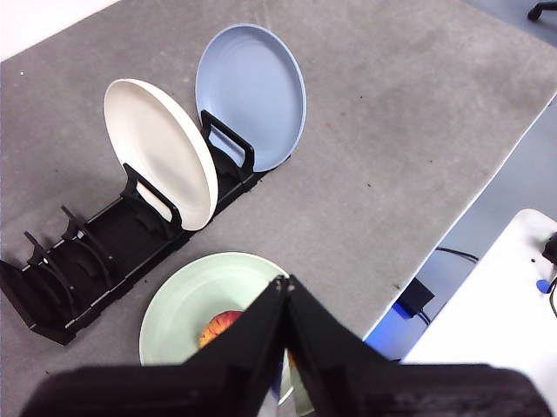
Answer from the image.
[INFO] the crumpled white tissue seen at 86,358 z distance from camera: Not in frame.
[INFO] front-most of the point at 265,398, the plate seen at 196,295: The point at 265,398.
